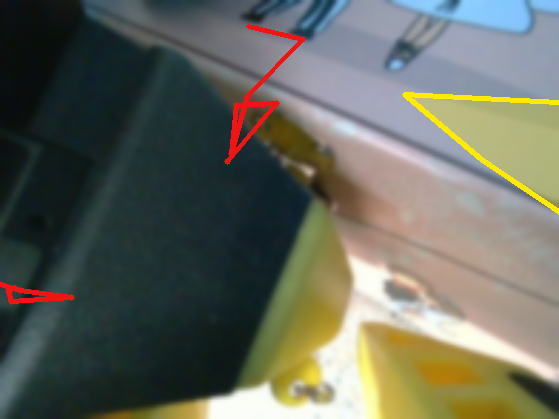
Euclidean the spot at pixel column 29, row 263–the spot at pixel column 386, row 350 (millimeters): 67
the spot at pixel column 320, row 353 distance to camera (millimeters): 182
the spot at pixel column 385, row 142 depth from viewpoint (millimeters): 65
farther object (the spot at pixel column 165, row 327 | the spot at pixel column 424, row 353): spot at pixel column 424, row 353
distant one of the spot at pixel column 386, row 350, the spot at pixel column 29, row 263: spot at pixel column 386, row 350
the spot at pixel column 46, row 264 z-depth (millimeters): 45
